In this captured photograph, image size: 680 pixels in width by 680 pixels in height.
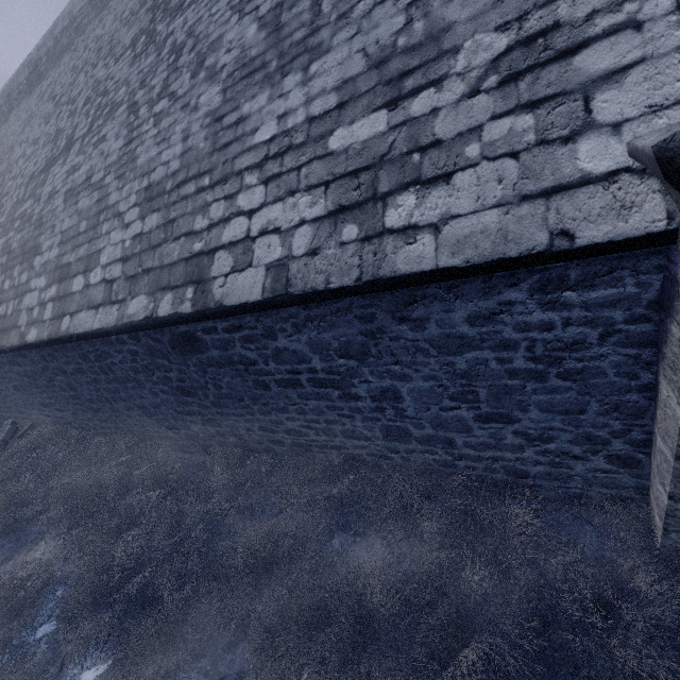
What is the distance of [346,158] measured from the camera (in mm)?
2816

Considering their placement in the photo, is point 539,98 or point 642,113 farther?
point 539,98

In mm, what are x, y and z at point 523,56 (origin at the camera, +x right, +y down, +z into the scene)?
(1188, -1835, 2203)

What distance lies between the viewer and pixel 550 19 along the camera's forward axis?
2.16 m

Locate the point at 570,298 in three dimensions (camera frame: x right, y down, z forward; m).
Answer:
(1.50, -0.27, 2.22)

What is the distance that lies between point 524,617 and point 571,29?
4.14 metres

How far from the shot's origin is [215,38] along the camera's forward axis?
4.32m

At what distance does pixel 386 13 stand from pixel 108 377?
20.2ft

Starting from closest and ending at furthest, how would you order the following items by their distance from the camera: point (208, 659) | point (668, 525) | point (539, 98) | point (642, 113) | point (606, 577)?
1. point (642, 113)
2. point (539, 98)
3. point (668, 525)
4. point (606, 577)
5. point (208, 659)

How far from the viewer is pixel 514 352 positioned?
8.52 ft

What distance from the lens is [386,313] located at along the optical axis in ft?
9.30

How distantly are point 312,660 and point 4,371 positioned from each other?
8944 millimetres

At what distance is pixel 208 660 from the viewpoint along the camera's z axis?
336 cm

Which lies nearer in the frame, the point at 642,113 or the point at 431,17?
the point at 642,113

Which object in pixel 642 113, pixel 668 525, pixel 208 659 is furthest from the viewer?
pixel 208 659

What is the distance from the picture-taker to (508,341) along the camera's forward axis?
2.56 metres

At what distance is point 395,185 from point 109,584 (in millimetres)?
5459

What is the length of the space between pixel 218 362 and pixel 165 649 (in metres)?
2.98

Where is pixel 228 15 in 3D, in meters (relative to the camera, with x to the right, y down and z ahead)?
(-1.39, -4.05, 4.25)

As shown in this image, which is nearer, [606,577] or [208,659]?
[606,577]

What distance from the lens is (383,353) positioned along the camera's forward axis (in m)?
3.10

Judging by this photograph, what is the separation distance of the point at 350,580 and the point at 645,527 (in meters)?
2.59

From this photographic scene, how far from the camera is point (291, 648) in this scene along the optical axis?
2.89m
